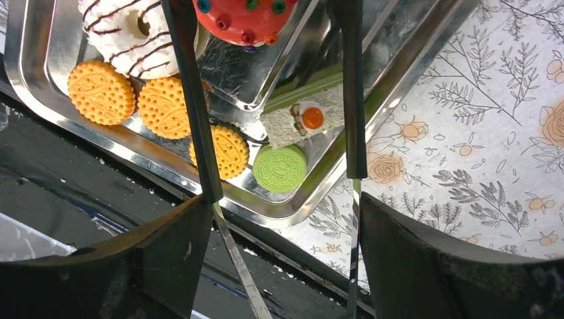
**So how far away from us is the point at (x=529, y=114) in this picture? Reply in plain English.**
The camera is separated from the point at (x=529, y=114) by 8.4 inches.

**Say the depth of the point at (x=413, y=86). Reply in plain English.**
From the lens, the point at (x=413, y=86) is about 8.2 inches away.

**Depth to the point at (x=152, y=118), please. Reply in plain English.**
The photo places the point at (x=152, y=118) at a depth of 8.5 inches.

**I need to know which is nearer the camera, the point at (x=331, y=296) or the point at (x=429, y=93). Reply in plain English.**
Weighing the point at (x=331, y=296) against the point at (x=429, y=93) for camera distance, the nearer is the point at (x=429, y=93).

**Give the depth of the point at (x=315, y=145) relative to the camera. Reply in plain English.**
The point at (x=315, y=145) lies at roughly 9.2 inches from the camera.

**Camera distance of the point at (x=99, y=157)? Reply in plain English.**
The distance between the lens and the point at (x=99, y=157) is 9.9 inches.

